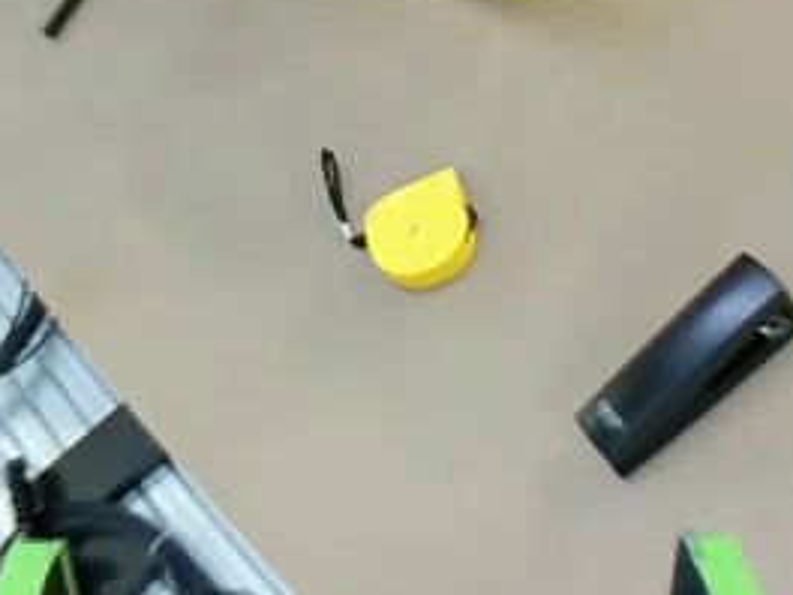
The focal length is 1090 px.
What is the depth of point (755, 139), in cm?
55.8
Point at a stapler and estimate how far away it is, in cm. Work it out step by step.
Position in the image: (740, 317)
Endpoints: (602, 448), (780, 282)
Apparent size = sqrt((780 - 602)^2 + (448 - 282)^2) = 243 px
True size ≈ 11.1 cm
Distance = focal length * true size / apparent size = 1090 * 11.1 / 243 = 49.8 cm
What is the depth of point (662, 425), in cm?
47.9
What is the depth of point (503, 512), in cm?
52.3
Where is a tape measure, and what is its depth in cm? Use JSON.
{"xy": [422, 232], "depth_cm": 59.2}
